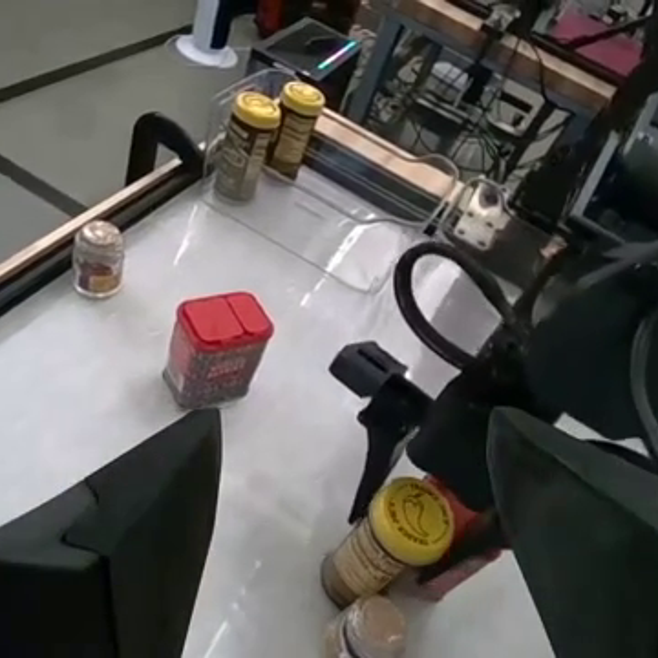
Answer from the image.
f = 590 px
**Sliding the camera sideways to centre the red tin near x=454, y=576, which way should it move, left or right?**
right

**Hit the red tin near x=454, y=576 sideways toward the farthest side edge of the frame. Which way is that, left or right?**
left

